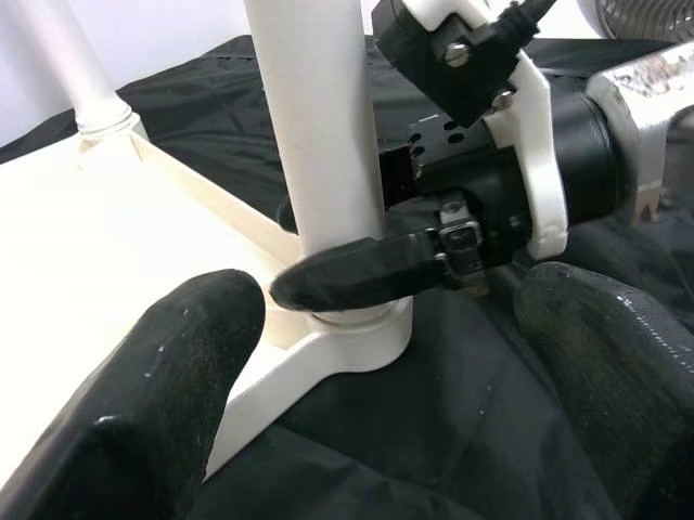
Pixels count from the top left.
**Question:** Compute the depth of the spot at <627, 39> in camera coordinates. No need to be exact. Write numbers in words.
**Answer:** Forty-six centimetres.

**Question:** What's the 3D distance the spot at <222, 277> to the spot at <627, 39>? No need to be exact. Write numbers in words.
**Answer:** Fifty-five centimetres.

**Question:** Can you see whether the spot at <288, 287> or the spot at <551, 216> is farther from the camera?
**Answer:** The spot at <288, 287>.

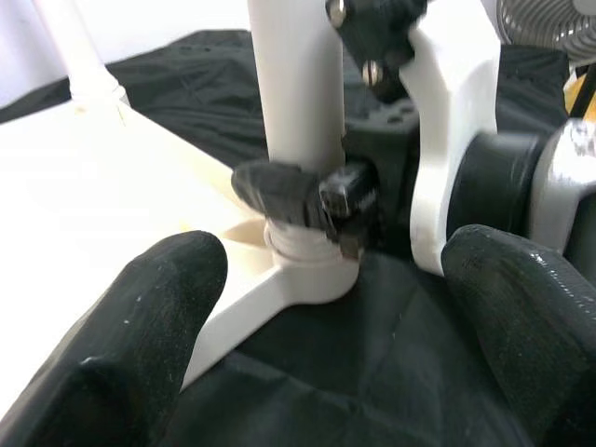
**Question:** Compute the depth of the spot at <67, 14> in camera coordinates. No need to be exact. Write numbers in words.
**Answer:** Twenty-nine centimetres.

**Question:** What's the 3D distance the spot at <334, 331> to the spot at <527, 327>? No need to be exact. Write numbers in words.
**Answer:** Thirteen centimetres.

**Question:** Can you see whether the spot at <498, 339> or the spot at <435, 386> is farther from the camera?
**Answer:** The spot at <435, 386>.

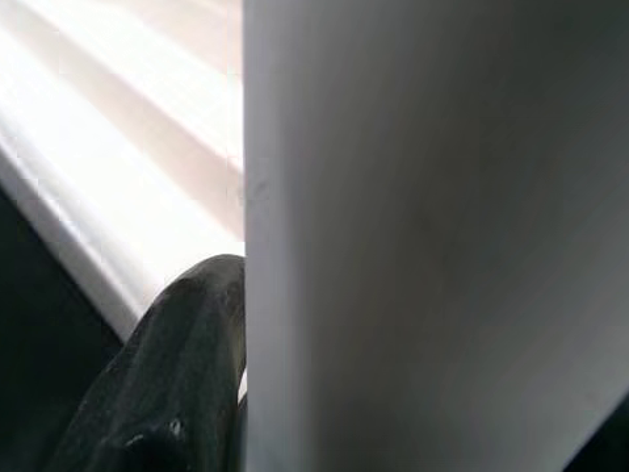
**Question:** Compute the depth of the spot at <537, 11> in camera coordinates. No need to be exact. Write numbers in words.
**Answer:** Four centimetres.

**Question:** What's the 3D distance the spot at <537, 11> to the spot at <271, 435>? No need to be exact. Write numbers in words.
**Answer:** Five centimetres.

